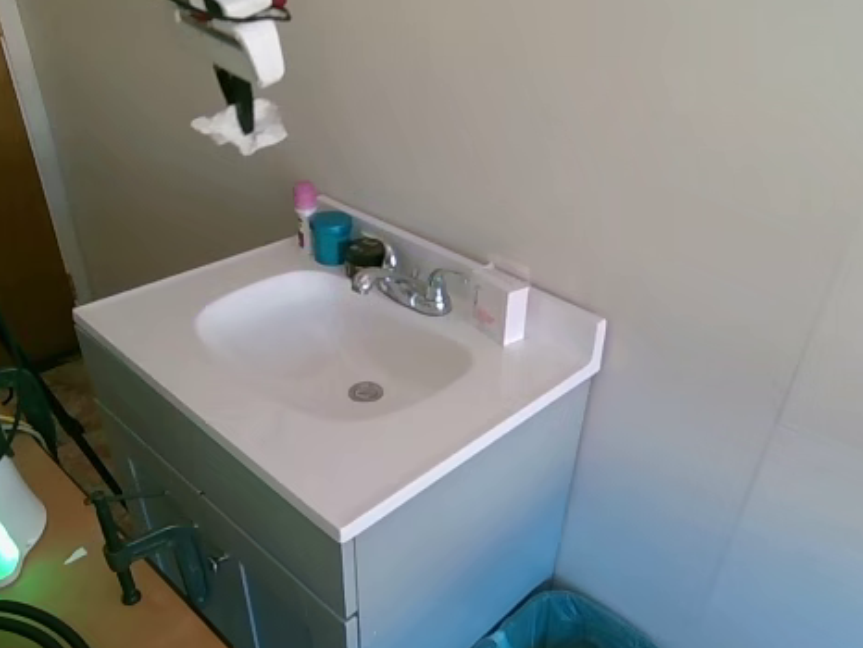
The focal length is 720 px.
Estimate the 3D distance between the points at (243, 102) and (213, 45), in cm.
7.9
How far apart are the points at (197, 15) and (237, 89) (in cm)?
9.9
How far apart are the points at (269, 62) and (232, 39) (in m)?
0.055
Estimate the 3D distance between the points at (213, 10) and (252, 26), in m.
0.046
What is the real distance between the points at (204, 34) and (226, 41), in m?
0.052
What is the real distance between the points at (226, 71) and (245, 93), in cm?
3.5
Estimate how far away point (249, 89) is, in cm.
96.5
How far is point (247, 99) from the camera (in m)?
0.973
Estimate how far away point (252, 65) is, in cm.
86.8
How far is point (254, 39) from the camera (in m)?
0.850
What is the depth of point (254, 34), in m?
0.848
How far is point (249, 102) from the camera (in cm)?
97.9
